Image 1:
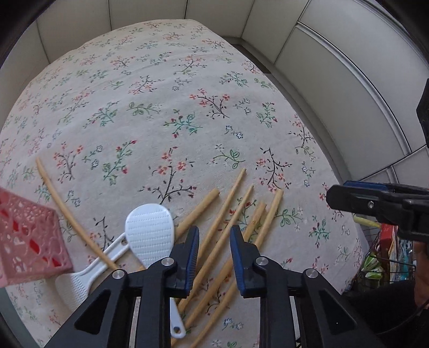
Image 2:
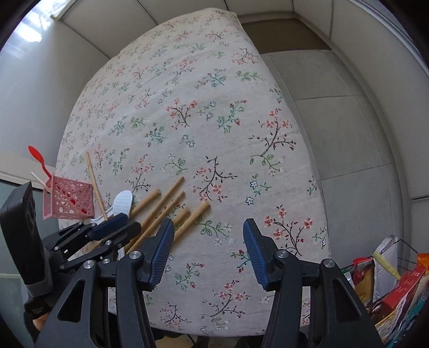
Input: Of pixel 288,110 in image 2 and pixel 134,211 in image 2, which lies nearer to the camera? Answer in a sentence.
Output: The nearer to the camera, of pixel 288,110 in image 2 and pixel 134,211 in image 2, is pixel 288,110 in image 2.
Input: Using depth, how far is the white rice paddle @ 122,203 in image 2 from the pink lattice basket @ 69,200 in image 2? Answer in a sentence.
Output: From the white rice paddle @ 122,203 in image 2 to the pink lattice basket @ 69,200 in image 2 it is 0.122 m.
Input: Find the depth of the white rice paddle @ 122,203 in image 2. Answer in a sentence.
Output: The white rice paddle @ 122,203 in image 2 appears at a camera distance of 0.231 m.
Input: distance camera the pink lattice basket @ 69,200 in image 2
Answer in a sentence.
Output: The distance between the lens and the pink lattice basket @ 69,200 in image 2 is 0.223 m.
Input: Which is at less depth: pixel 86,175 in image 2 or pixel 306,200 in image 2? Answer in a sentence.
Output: For pixel 86,175 in image 2 versus pixel 306,200 in image 2, closer to the camera is pixel 306,200 in image 2.
